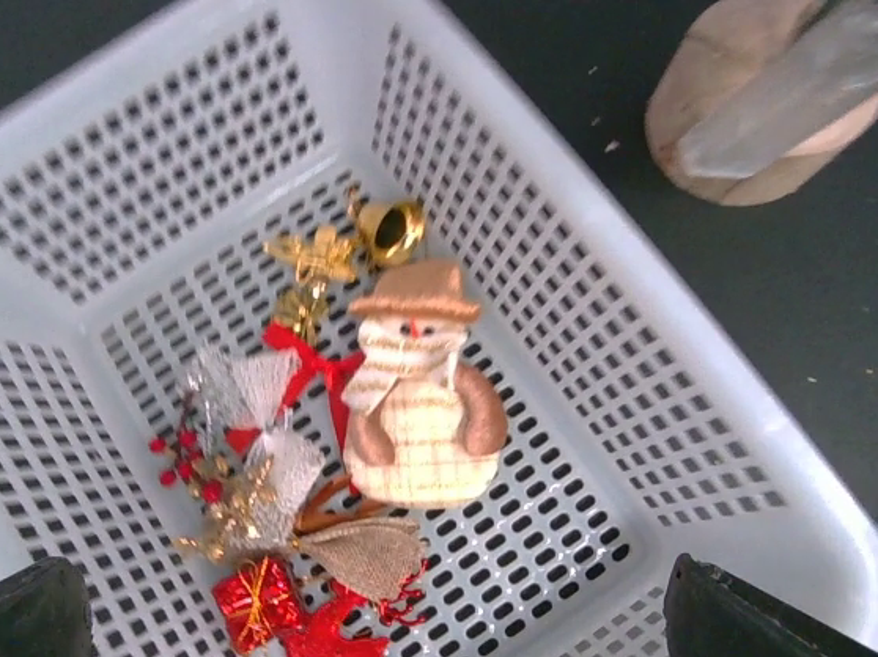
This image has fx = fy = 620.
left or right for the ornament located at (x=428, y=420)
Easy: right.

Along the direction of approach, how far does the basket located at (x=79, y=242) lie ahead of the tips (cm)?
About 23.5 centimeters, forward only.

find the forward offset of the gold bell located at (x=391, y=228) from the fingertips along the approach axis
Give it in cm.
Around 25.7 centimeters to go.

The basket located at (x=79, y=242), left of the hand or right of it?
I'd say left.

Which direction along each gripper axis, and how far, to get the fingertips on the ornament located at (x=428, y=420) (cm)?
The gripper should go 2.2 centimeters right, 7.7 centimeters down and 19.4 centimeters forward.

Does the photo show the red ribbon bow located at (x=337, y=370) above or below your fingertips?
In the photo, the red ribbon bow located at (x=337, y=370) is above the fingertips.

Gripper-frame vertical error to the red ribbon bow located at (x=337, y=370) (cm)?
You'd move 6.2 centimeters down.

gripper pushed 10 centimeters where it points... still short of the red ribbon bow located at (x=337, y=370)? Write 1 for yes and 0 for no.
1

